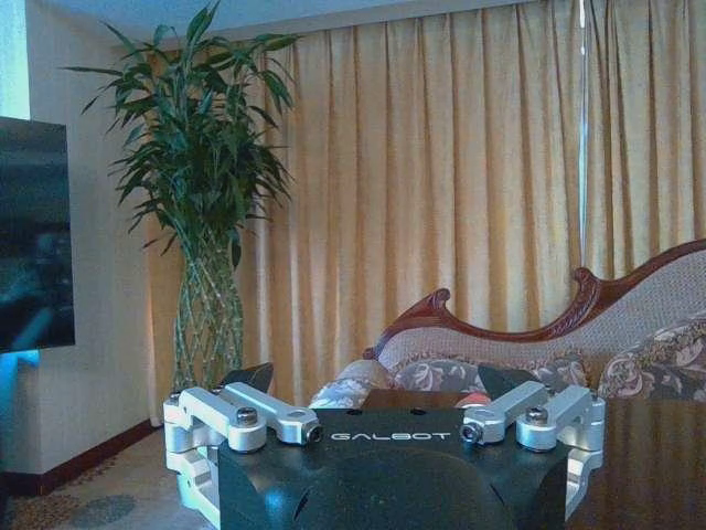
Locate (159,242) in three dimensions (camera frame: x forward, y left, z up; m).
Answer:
(2.631, 1.192, 0.169)

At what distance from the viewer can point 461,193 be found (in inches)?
91.36

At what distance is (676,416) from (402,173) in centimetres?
196.9

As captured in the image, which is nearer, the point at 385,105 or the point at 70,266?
the point at 70,266

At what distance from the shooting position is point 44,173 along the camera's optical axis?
1795 mm

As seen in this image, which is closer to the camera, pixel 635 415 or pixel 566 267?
pixel 635 415

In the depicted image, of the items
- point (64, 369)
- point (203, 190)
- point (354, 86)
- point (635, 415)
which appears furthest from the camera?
point (354, 86)

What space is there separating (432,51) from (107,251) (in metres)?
2.09

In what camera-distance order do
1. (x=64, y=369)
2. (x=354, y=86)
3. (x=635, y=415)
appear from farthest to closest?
(x=354, y=86) > (x=64, y=369) > (x=635, y=415)

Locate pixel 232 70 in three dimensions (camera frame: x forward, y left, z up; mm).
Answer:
(2231, 636, 1033)

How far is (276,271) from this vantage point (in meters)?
2.54

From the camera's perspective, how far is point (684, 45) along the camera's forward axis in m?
2.13

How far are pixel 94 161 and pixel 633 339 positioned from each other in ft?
8.73

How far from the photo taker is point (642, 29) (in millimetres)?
2159

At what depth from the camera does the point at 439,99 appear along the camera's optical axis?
2336mm

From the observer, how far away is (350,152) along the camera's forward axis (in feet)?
8.00

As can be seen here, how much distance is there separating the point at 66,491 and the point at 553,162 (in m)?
2.83

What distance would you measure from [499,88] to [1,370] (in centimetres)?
278.7

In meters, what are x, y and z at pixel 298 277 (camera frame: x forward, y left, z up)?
(2.494, 0.326, -0.043)

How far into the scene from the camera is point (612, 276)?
2187 mm

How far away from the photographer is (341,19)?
234.6 centimetres

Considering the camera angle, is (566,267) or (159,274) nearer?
(566,267)

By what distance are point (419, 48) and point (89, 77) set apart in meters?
1.71
